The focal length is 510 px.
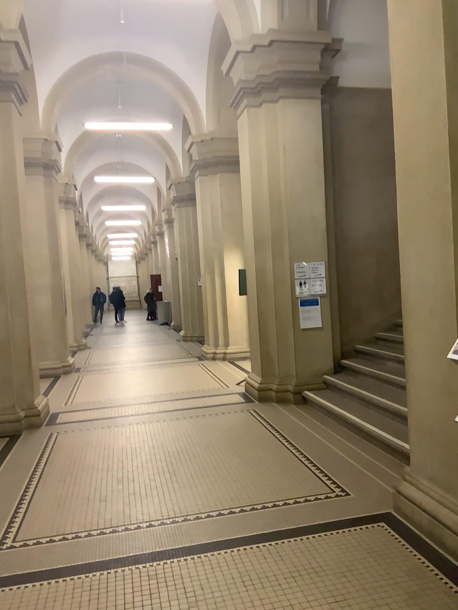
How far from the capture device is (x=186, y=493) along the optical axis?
386 centimetres

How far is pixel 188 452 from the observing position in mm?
4766

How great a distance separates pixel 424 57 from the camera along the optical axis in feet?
9.38

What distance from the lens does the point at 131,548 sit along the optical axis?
10.1ft

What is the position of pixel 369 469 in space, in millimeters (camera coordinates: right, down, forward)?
(1143, 1381, 4082)

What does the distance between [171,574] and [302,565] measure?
723 mm

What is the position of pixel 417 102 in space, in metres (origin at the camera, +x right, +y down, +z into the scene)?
(1.10, -1.14, 2.94)

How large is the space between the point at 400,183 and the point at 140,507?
2.84 meters

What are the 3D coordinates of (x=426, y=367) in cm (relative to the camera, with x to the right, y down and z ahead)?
(122, 42, 311)

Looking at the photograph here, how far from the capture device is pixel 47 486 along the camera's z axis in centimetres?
412

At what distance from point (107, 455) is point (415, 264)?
3300 mm

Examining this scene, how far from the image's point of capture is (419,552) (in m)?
2.85

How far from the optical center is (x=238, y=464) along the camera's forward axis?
14.4 ft

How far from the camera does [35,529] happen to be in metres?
3.40

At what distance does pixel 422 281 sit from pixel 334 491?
1705 mm

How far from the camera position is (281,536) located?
3.12 metres
